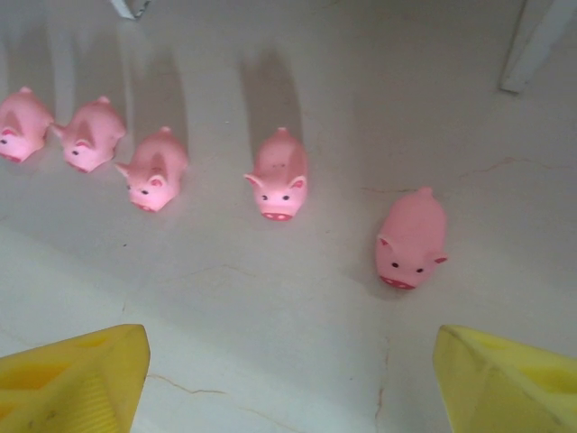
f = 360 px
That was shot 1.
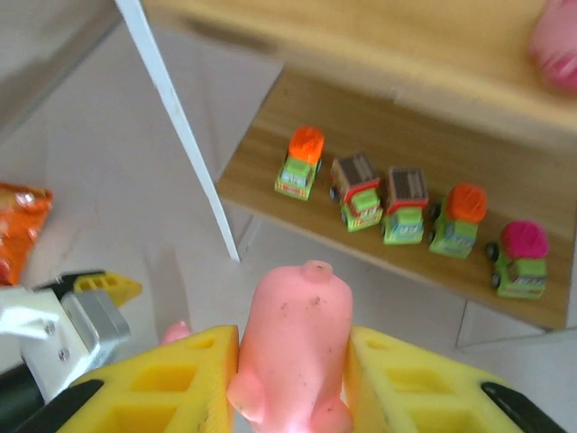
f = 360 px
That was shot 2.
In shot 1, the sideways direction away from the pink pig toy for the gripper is left.
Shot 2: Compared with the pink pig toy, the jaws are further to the left in the image.
